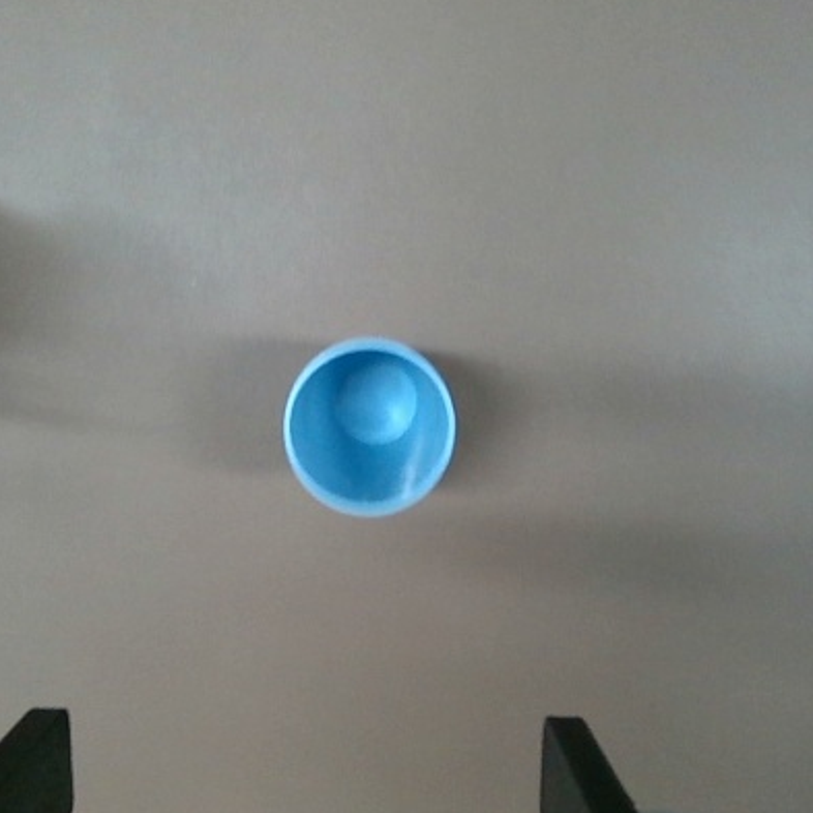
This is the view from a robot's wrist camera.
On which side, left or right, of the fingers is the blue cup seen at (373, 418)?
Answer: right
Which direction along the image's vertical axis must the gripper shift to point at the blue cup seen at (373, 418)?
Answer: up
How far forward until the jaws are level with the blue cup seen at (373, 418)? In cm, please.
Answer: 30.5 centimeters
